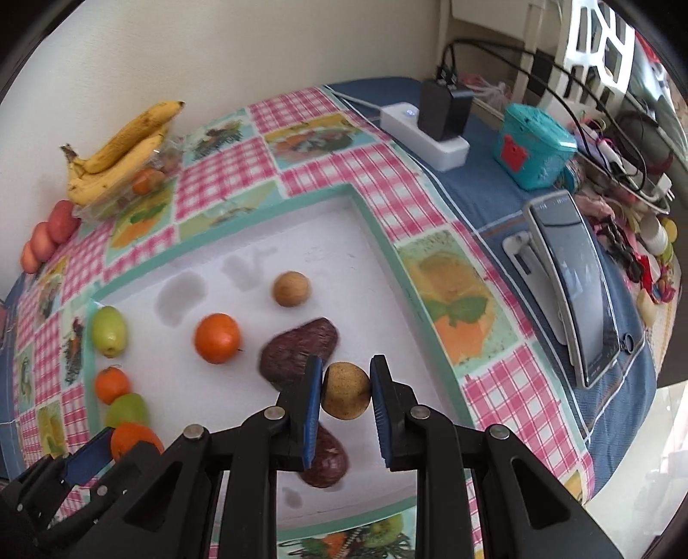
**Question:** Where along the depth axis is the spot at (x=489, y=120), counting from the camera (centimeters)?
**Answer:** It's 31.8 cm away.

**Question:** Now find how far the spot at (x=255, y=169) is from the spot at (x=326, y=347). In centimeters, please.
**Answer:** Close to 21.0 cm.

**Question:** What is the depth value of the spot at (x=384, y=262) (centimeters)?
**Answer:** 19.8 cm, roughly.

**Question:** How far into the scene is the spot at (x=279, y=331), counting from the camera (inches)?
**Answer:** 7.2 in from the camera.

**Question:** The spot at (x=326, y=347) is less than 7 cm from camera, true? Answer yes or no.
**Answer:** no

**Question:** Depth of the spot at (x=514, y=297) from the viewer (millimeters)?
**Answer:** It's 184 mm away.

